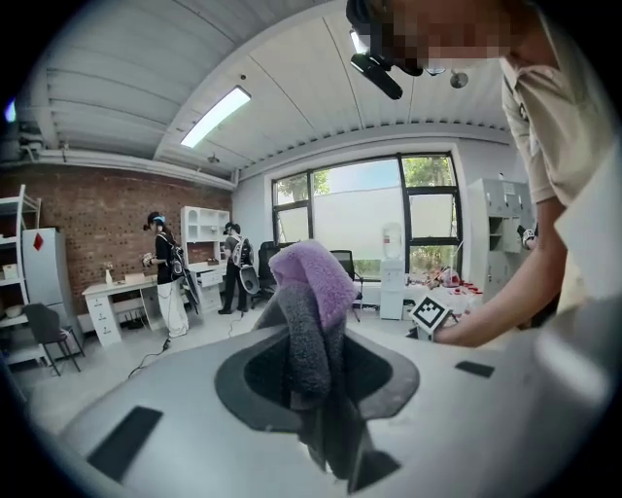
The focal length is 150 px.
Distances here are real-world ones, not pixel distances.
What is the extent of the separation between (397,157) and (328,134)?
1.251 meters

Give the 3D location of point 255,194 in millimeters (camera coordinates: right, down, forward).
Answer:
(-1319, -1289, 3097)

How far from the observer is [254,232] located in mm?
3186

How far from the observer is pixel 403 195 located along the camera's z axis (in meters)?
2.112

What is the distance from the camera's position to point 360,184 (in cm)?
246.9

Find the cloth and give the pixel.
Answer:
(313, 282)

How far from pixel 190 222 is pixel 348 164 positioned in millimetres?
3185

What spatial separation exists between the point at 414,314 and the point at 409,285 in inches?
87.87

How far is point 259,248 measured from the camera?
2.957 metres

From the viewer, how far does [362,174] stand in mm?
2435

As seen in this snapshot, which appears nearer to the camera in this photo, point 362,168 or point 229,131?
point 229,131

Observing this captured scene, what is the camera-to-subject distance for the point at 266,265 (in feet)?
9.460

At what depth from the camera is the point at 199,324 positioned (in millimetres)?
1782

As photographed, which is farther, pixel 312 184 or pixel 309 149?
pixel 312 184

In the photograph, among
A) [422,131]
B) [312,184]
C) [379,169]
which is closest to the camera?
[422,131]

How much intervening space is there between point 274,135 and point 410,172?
240.0 cm

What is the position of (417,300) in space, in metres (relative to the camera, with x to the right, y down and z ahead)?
(1.581, 0.754, 1.869)

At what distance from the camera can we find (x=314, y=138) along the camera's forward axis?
7.231 ft
